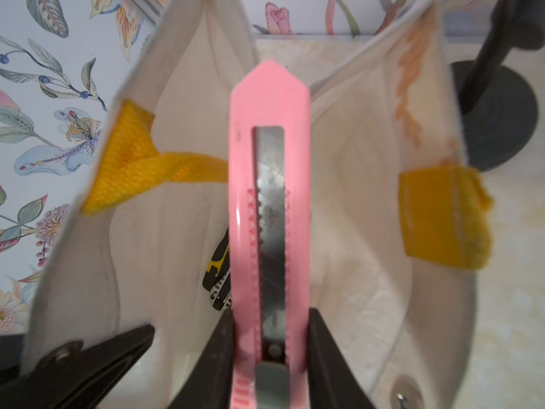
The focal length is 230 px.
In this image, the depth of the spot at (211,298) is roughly 10.5 in.
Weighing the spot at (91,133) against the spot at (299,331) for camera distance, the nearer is the spot at (299,331).
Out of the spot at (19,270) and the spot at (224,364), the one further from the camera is the spot at (19,270).
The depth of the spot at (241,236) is 2.9 in.
